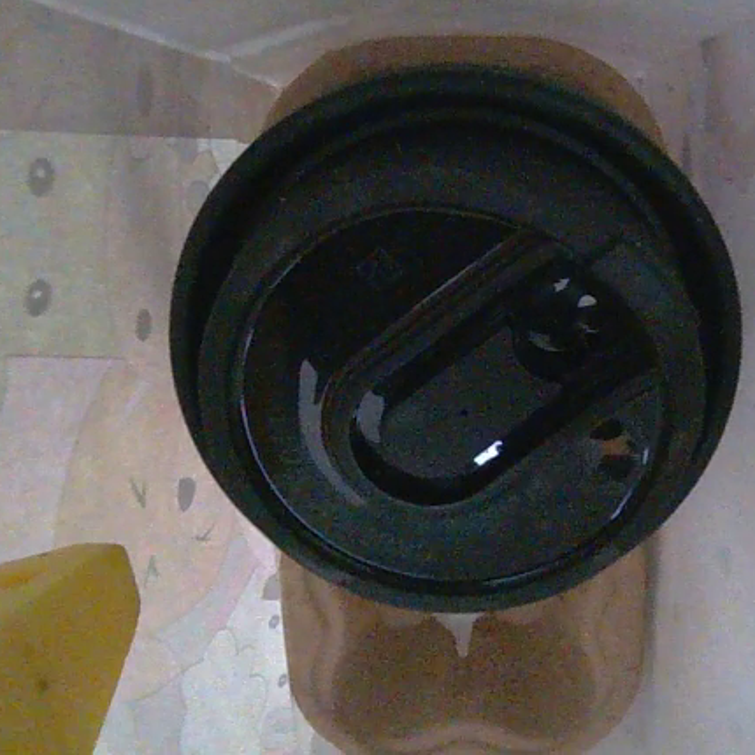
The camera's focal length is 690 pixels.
Starting from the current fingertip position, how should the arm move in the gripper frame to reach the pulp carrier at <473, 694>? Answer: Left by 0.1 cm, down by 13.8 cm, forward by 8.1 cm
